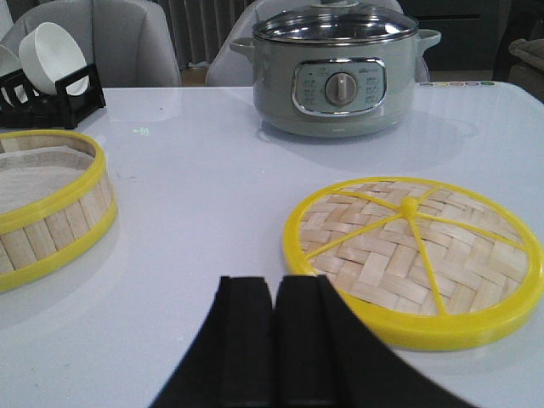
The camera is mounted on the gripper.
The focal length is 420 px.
further back: pixel (x=189, y=284) or pixel (x=26, y=368): pixel (x=189, y=284)
the flat woven lid at (x=414, y=256) depth value: 33 cm
distance from pixel (x=427, y=231) to the flat woven lid at (x=414, y=256): 3 cm
pixel (x=150, y=25) distance to camera: 94 cm
distance between pixel (x=26, y=368) and pixel (x=114, y=325): 6 cm
